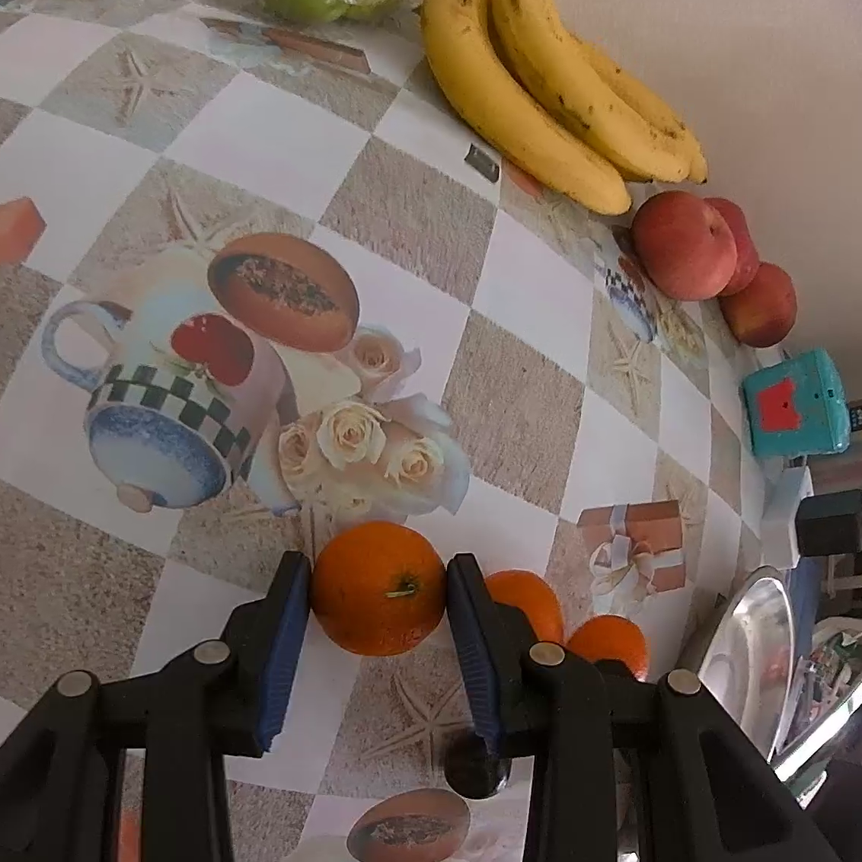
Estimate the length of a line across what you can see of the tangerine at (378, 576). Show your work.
Real span ≈ 3.5 cm
Endpoints: (378, 521), (378, 656)
Span in the image = 656 − 521 = 135 px
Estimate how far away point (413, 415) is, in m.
0.158
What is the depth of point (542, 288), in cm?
19.6
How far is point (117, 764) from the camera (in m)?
0.060
